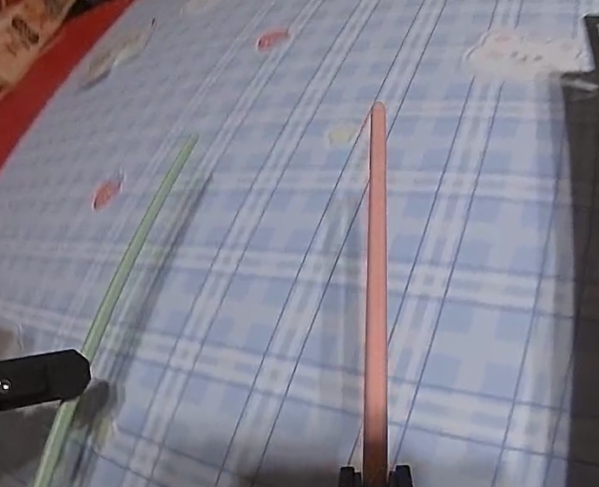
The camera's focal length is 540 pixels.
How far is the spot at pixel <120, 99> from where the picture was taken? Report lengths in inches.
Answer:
The distance between the lens and the spot at pixel <120, 99> is 17.6 in.
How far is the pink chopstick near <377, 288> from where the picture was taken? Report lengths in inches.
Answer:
The distance between the lens and the pink chopstick near <377, 288> is 6.3 in.
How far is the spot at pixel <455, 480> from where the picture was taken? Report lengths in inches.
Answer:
The distance between the lens and the spot at pixel <455, 480> is 6.1 in.
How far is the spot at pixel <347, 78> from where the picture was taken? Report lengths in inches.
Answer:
The distance between the lens and the spot at pixel <347, 78> is 12.2 in.
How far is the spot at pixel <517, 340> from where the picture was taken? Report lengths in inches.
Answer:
The distance between the lens and the spot at pixel <517, 340> is 6.9 in.
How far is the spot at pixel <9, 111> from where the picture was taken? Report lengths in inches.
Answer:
The distance between the lens and the spot at pixel <9, 111> is 24.8 in.
